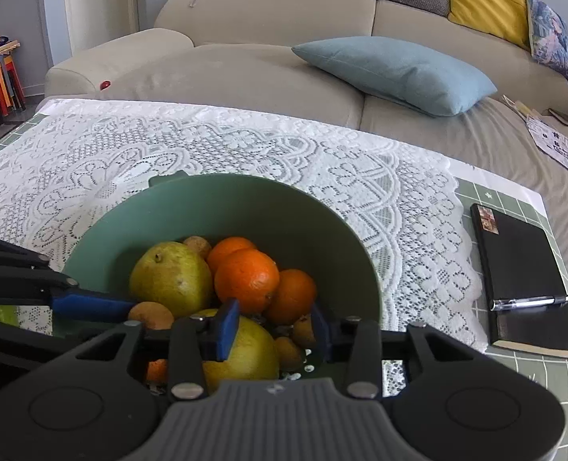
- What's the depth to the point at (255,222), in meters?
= 0.24
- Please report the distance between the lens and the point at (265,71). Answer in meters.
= 0.67
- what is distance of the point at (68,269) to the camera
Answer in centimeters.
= 16
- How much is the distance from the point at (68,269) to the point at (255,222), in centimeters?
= 15
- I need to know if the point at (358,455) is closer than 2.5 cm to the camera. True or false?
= false
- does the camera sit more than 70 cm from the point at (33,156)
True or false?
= false
